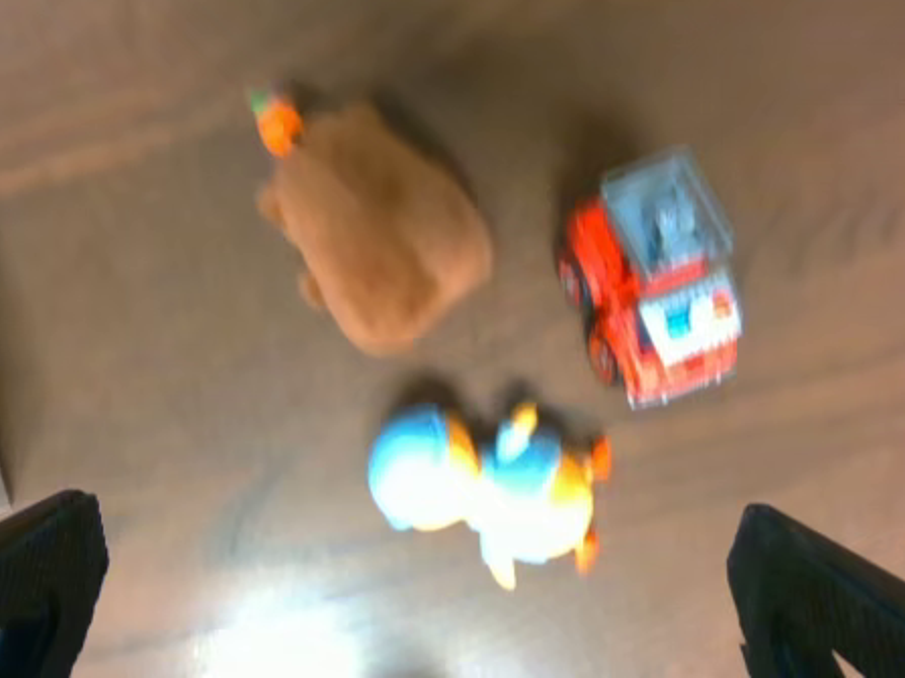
Prompt: On screen, must the blue-and-yellow toy move down or up to reach the plush?
Response: up

Prompt: To reach the blue-and-yellow toy, which way would the plush need to slide across the image, right or left?
Response: right

Prompt: To get the plush over to the red toy vehicle, would it have to go right or left in the image?
Response: right

